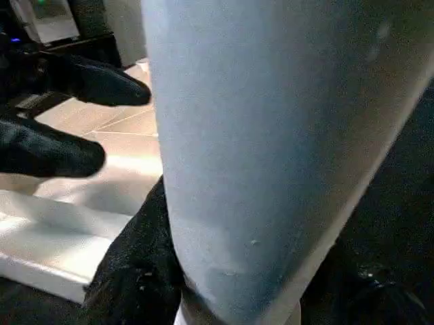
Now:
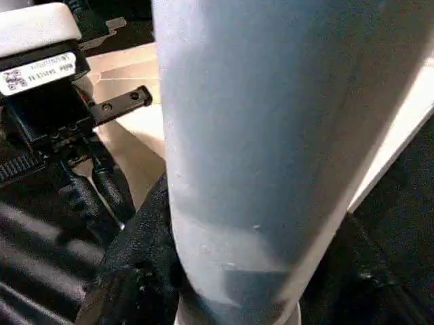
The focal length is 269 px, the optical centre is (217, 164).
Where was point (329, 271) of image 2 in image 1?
on the gripper
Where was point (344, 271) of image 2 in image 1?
on the gripper
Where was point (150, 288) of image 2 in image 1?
on the gripper
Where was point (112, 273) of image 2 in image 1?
on the gripper
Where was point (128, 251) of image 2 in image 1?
on the gripper
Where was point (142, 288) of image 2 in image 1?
on the gripper
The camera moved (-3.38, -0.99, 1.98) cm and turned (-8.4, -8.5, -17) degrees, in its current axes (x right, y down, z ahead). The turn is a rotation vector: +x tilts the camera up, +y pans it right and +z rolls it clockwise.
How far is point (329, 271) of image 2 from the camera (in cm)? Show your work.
Same point in image 1: it moves with the camera, so can't triangulate
Estimated depth: about 7.2 cm
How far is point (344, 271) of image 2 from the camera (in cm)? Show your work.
Same point in image 1: it moves with the camera, so can't triangulate
Estimated depth: about 6.8 cm
